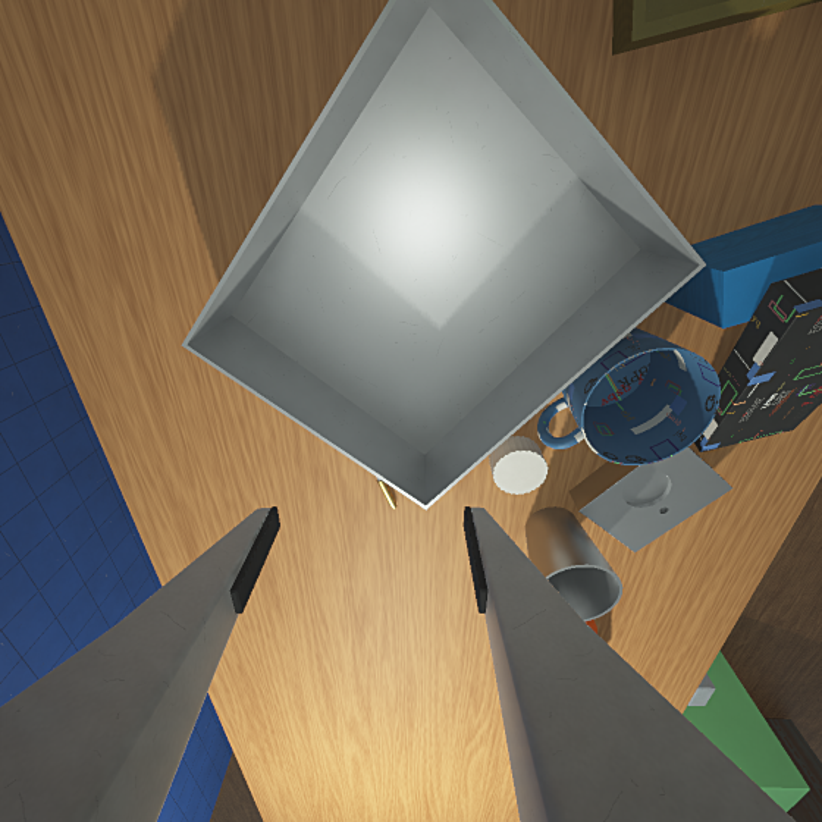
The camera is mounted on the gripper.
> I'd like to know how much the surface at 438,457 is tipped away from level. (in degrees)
90 degrees
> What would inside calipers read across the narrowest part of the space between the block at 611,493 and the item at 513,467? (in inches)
2.0 inches
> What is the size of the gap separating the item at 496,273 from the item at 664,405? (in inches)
0.3 inches
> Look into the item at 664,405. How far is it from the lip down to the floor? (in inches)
3.4 inches
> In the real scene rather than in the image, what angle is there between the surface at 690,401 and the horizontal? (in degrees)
86 degrees
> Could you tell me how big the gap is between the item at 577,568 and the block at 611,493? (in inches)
0.5 inches
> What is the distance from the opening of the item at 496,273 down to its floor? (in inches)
3.1 inches
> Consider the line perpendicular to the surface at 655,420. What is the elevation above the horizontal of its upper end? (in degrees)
5 degrees
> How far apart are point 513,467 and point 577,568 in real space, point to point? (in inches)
6.0 inches
